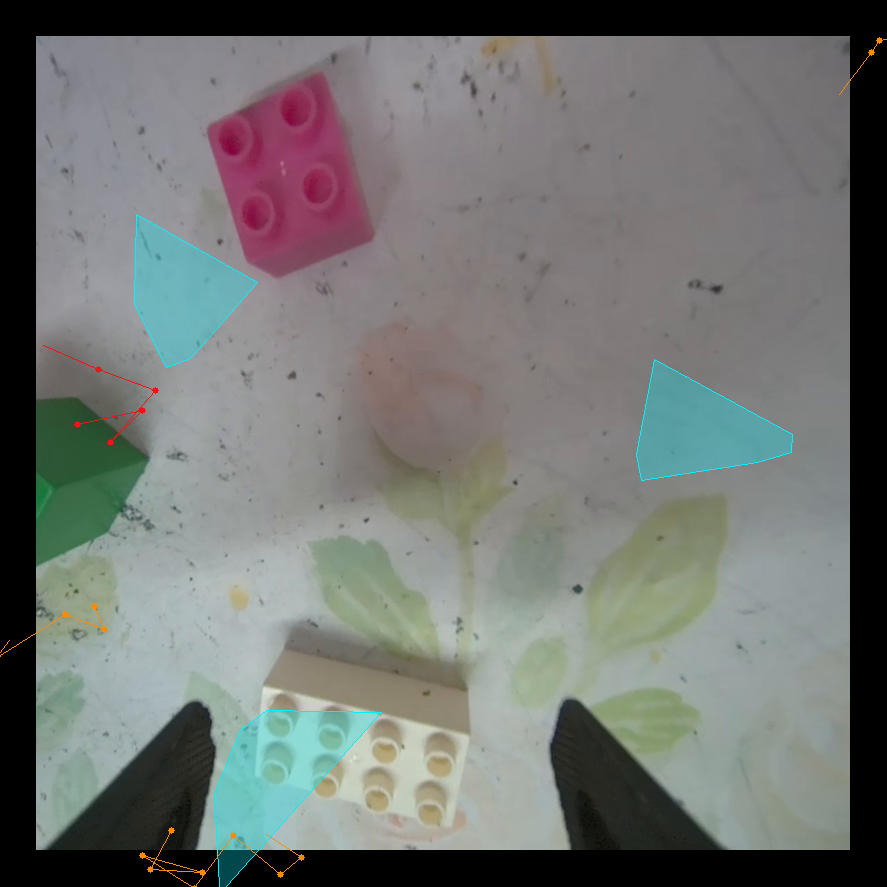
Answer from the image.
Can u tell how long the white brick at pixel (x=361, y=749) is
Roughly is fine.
62 millimeters.

